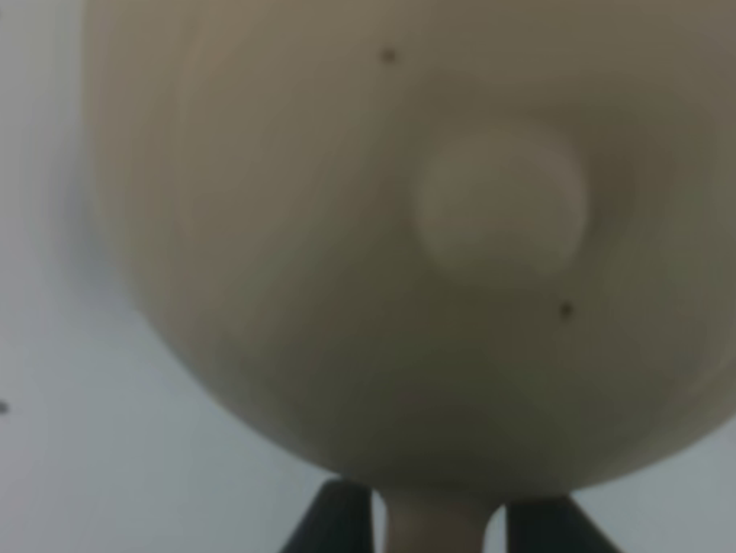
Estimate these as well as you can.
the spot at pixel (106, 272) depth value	155 mm
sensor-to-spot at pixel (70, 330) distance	159 mm
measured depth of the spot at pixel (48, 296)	157 mm
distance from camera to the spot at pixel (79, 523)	171 mm
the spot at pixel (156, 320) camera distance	148 mm
